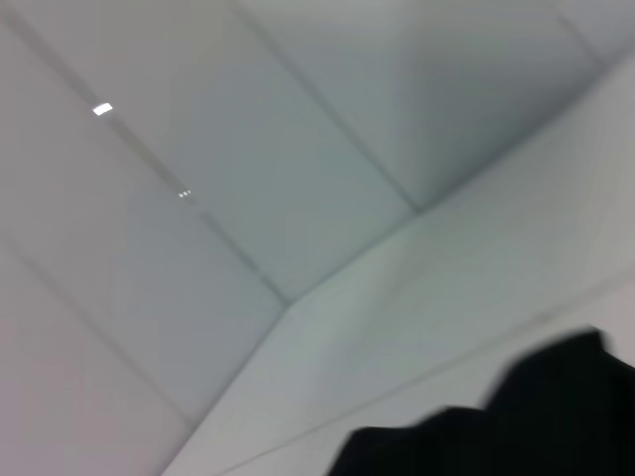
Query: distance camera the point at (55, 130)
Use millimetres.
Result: 1188 mm
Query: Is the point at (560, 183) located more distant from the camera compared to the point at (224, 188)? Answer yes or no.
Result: no
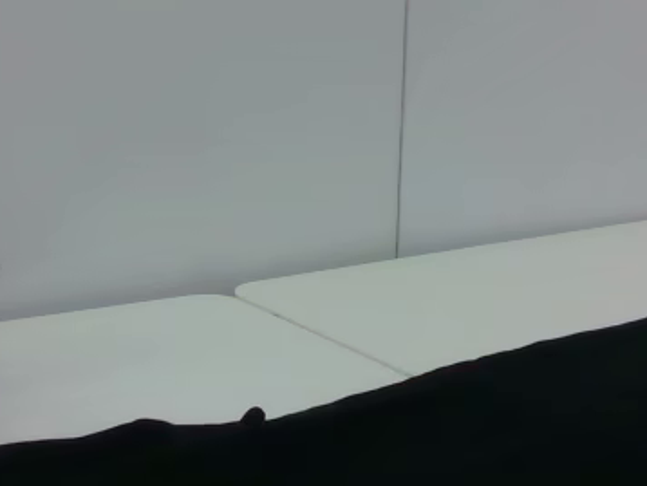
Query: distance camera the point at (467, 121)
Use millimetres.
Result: 1019 mm
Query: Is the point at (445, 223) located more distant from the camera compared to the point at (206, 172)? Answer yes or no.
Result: yes
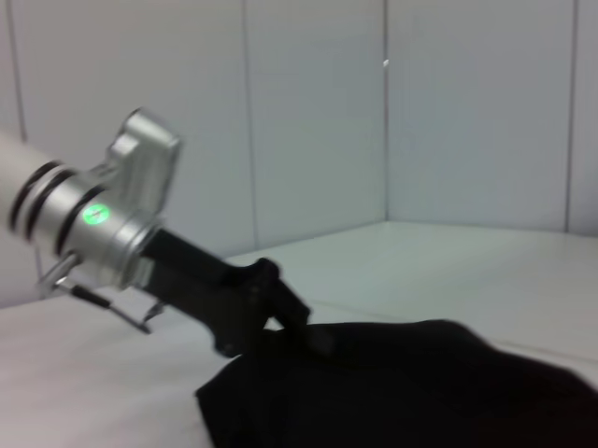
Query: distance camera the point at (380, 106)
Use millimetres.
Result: 1291 mm
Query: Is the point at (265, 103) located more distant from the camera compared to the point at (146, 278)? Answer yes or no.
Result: yes
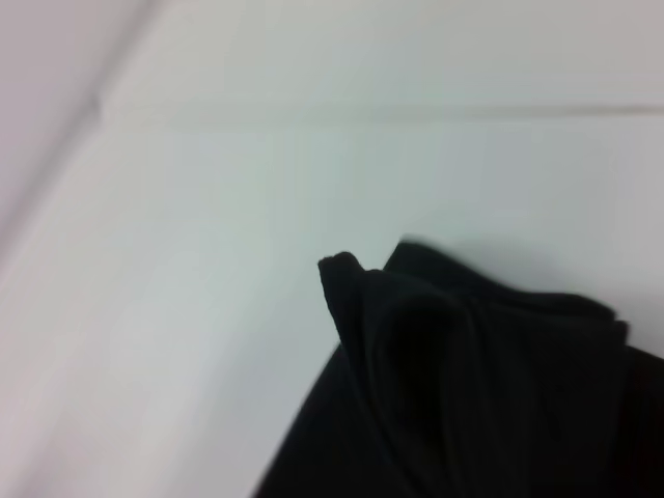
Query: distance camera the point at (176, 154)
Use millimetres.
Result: 559 mm
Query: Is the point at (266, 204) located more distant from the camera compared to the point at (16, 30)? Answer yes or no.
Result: no
